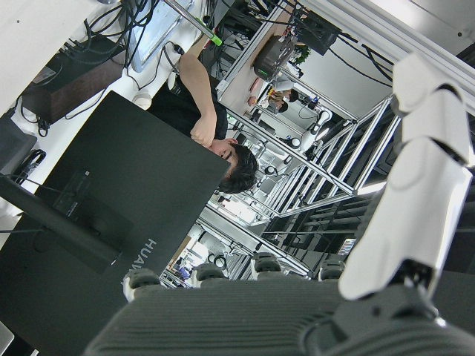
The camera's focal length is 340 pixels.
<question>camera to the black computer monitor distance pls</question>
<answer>Somewhere near 27.6 in.</answer>
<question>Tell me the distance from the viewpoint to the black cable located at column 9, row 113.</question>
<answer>Approximately 25.5 in.</answer>
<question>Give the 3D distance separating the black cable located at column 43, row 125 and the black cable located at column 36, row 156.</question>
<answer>Estimated: 3.7 in.</answer>
